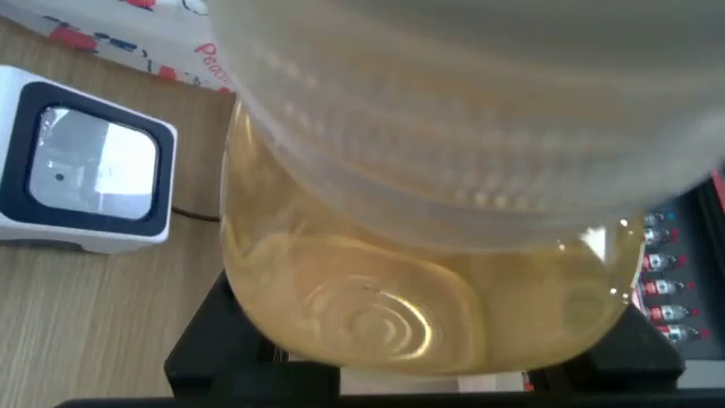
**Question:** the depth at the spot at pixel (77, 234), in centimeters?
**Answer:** 21.8

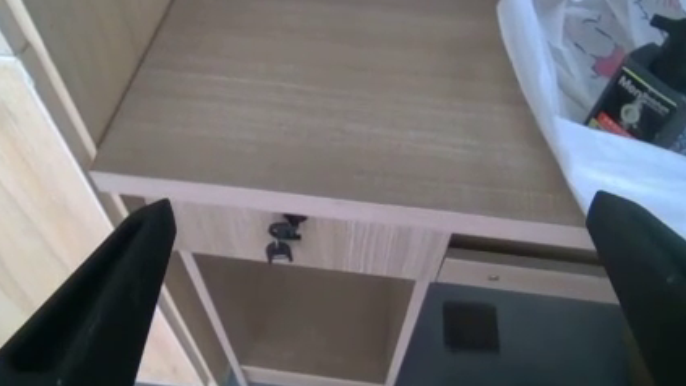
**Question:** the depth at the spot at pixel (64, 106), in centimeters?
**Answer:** 41.7

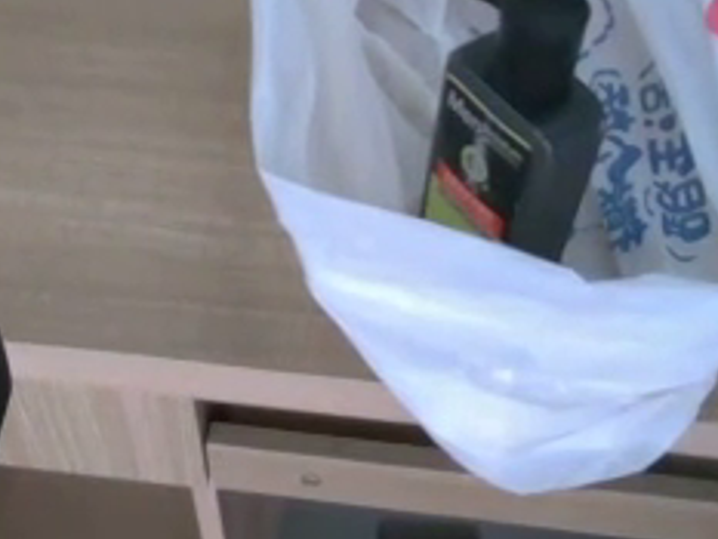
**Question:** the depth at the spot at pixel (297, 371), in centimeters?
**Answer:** 42.3

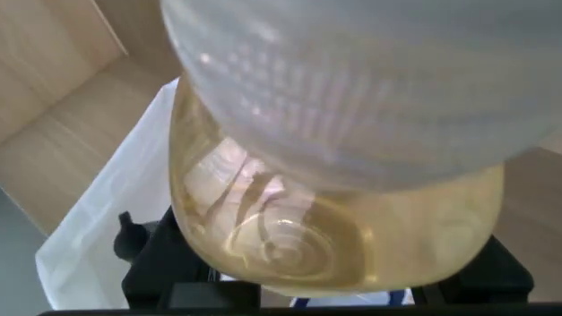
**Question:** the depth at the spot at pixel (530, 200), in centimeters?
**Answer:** 38.5

